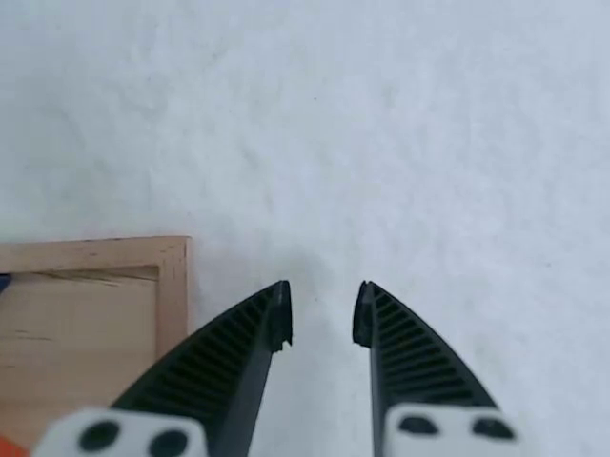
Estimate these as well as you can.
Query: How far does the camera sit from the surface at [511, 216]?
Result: I'd estimate 5.9 in.
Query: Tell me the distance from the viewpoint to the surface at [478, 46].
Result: It's 6.0 in away.
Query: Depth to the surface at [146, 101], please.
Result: 5.9 in from the camera.
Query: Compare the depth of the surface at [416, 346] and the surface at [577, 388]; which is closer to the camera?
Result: Looks like the surface at [416, 346].
